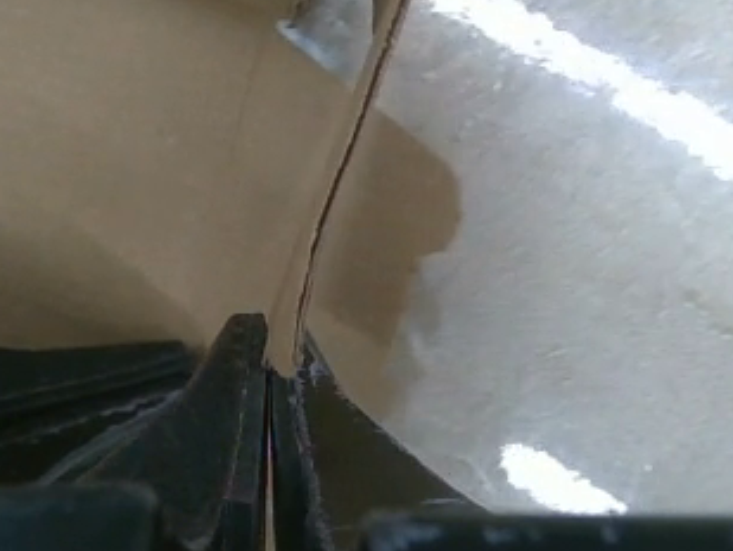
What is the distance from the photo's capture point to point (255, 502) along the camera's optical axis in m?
0.082

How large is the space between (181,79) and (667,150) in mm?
98

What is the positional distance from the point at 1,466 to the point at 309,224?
7.7cm

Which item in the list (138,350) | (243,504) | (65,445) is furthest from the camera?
(138,350)

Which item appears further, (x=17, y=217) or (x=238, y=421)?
(x=17, y=217)

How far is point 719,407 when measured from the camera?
198 mm

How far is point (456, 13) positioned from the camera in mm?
184

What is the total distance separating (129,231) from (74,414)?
0.152ft

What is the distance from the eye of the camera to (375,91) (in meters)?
0.187

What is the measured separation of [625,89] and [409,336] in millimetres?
65

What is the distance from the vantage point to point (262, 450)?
0.305ft

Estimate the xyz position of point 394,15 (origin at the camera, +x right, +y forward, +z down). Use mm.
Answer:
(5, 181, -51)

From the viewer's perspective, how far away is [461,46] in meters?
0.185

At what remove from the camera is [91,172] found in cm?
19.3

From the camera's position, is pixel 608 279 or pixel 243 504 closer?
pixel 243 504

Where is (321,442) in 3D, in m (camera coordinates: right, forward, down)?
(-0.005, 0.093, 0.016)

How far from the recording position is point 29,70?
18.9 cm

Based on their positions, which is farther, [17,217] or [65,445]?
[17,217]

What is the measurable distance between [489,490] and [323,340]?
0.047 metres

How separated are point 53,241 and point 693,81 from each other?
135 millimetres

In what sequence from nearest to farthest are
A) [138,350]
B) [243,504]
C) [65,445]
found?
[243,504] → [65,445] → [138,350]

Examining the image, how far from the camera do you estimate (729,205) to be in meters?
0.190

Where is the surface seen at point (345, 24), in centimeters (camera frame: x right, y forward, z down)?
(-0.5, 18.5, -5.0)
